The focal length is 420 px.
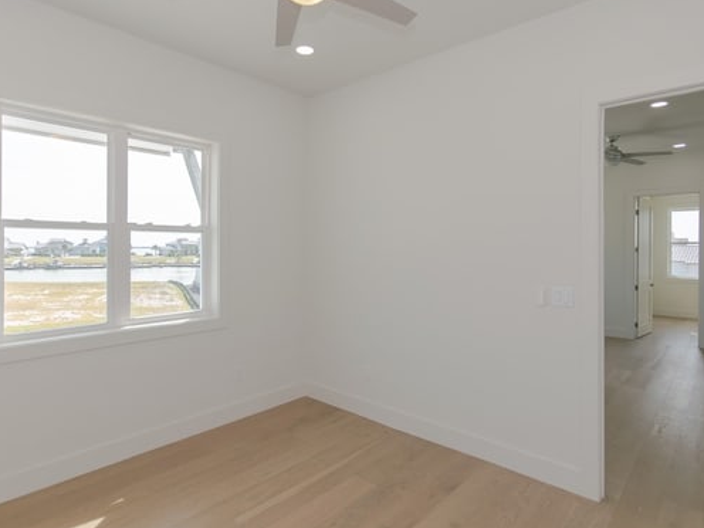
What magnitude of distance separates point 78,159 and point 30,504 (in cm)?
219

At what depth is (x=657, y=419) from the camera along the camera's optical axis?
3789 millimetres

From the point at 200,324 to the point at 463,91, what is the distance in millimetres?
2723

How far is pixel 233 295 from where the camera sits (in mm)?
3625

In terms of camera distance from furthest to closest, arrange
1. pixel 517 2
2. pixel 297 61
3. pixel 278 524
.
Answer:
pixel 297 61 → pixel 517 2 → pixel 278 524

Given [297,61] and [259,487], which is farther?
[297,61]

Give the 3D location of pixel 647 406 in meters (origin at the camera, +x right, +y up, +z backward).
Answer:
(2.77, -1.35, -4.10)

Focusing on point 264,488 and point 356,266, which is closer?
point 264,488

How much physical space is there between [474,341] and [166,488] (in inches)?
90.9

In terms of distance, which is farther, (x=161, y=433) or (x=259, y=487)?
(x=161, y=433)

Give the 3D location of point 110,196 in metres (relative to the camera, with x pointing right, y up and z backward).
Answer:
(-1.75, 0.49, -2.93)

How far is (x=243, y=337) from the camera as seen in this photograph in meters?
3.70

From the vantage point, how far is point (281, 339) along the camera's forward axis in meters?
4.06

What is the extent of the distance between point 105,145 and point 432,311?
8.99 ft

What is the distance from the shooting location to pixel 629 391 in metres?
4.56

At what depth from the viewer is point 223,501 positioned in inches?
94.5

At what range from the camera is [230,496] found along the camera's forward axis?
246 centimetres

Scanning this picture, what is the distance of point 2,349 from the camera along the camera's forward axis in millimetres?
2342

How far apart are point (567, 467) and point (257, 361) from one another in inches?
99.5

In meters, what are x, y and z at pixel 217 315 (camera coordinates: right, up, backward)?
(-1.16, -0.45, -3.51)

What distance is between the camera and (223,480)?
263cm

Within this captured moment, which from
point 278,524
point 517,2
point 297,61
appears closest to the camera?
point 278,524

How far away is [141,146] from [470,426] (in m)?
3.27
